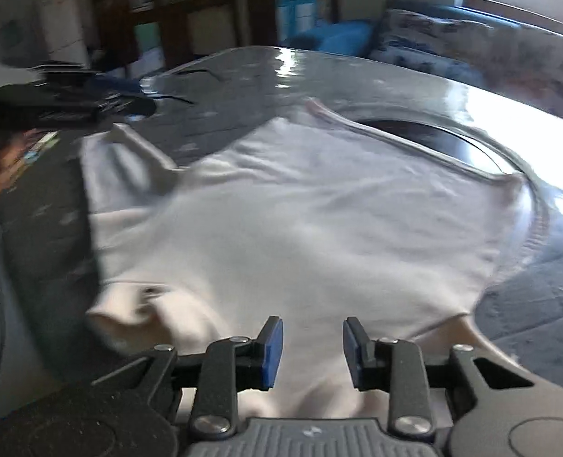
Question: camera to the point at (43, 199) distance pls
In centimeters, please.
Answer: It's 36.3cm away.

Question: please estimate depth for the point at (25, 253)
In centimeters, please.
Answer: 29.1cm or so.

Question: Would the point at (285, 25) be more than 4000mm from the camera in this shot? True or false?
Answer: False

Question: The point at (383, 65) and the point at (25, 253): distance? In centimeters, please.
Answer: I get 67.1cm.

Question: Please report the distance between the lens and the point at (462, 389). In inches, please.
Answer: Roughly 2.5in from the viewpoint.

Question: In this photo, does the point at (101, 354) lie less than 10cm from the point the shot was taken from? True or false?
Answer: False

